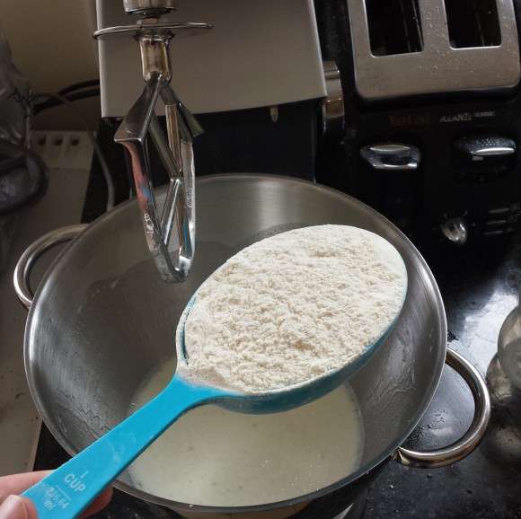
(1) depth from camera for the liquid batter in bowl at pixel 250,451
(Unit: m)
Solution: 0.536 metres
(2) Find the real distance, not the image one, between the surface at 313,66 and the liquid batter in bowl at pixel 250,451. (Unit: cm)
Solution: 23.4 centimetres
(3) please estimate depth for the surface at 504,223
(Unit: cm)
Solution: 60.9 centimetres
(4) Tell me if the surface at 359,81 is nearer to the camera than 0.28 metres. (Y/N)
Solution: N
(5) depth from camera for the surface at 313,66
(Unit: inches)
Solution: 20.8 inches
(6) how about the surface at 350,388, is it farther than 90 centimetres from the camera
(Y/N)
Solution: N
